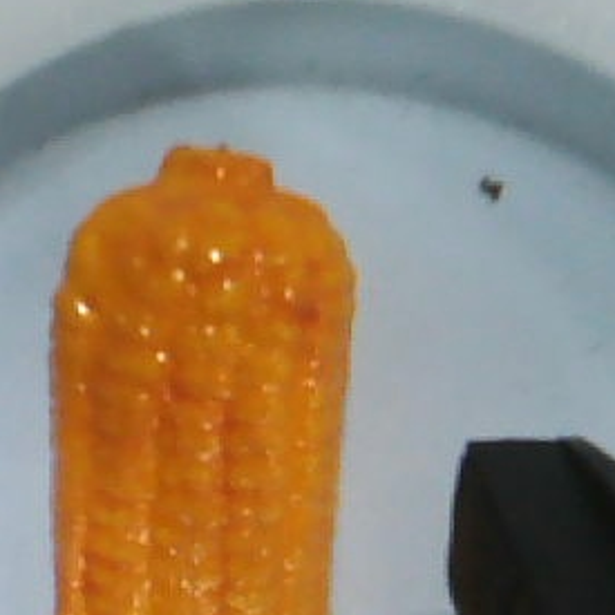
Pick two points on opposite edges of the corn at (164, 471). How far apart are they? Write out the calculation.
Actual size ≈ 3.6 cm
Opposite edges: (57, 467), (336, 478)
Apparent size = sqrt((336 - 57)^2 + (478 - 467)^2) = 279 px
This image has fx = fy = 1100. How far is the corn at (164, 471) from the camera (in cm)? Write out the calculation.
Distance from the camera = focal length * actual size / apparent size = 1100 * 3.6 / 279 = 14.2 cm
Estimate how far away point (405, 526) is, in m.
0.18
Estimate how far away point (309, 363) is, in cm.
13.8
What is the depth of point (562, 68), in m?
0.17
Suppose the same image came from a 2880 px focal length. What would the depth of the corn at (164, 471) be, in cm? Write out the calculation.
Distance from the camera = focal length * actual size / apparent size = 2880 * 3.6 / 279 = 37.2 cm
